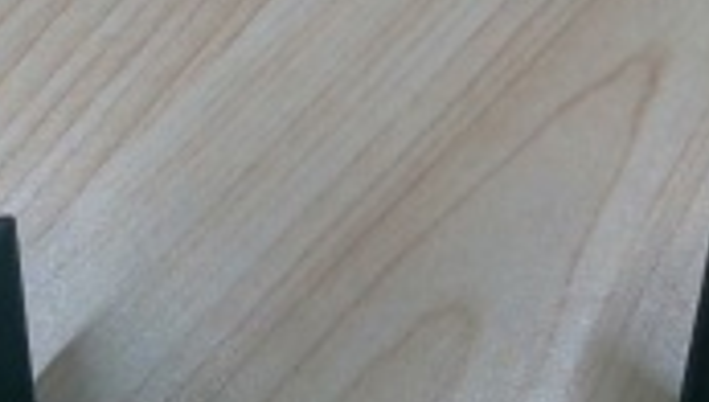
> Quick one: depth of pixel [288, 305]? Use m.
~0.114 m
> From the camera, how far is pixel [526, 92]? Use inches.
~5.3 in
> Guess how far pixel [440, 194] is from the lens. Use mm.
~124 mm
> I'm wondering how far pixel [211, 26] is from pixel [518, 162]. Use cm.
~5.0 cm
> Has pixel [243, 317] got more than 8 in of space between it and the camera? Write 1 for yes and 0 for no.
0
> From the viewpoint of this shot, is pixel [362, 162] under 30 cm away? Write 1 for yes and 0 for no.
1
